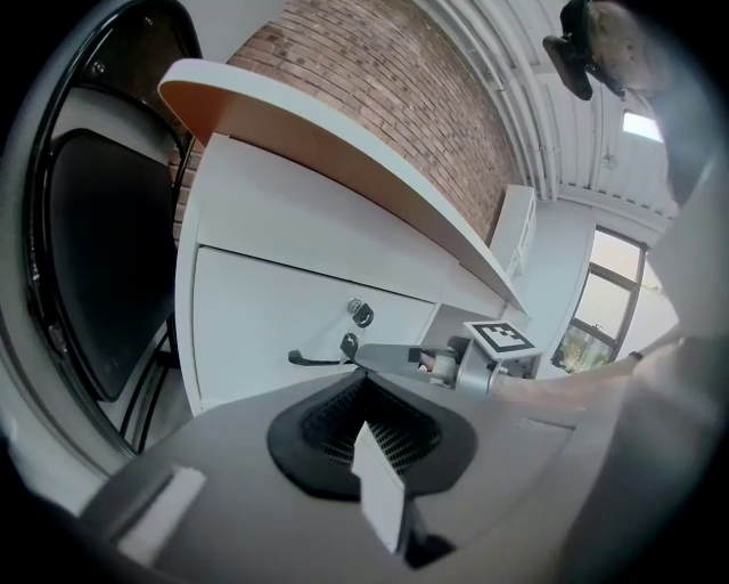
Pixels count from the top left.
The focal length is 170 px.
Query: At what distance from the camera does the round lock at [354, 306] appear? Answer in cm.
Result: 18.0cm
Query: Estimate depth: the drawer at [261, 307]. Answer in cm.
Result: 13.5cm
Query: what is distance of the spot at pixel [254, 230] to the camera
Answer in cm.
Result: 11.1cm
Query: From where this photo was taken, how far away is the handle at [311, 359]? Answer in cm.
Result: 18.2cm
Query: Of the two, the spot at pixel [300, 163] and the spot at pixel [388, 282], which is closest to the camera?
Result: the spot at pixel [300, 163]
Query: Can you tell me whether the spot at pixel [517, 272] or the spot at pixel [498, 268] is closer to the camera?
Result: the spot at pixel [498, 268]
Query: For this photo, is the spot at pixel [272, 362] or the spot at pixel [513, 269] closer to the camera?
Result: the spot at pixel [272, 362]
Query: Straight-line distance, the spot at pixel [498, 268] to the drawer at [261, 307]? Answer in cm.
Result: 29.3cm
